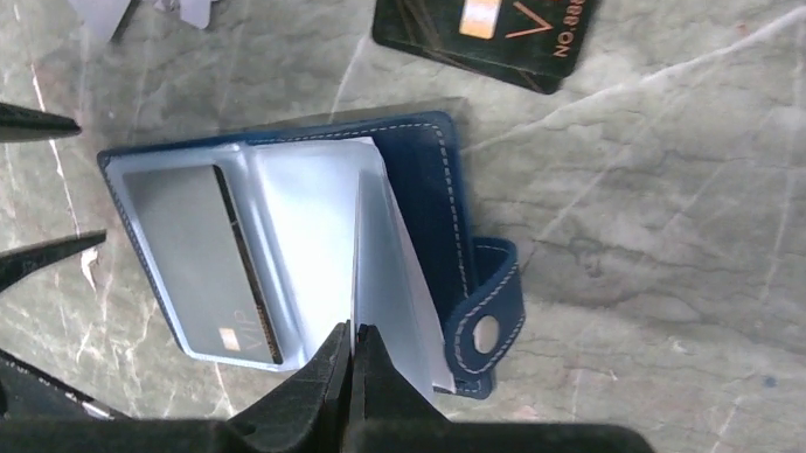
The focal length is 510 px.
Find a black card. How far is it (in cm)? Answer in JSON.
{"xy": [509, 35], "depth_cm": 12.6}
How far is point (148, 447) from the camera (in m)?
0.032
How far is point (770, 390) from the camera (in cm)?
14.1
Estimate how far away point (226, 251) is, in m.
0.192
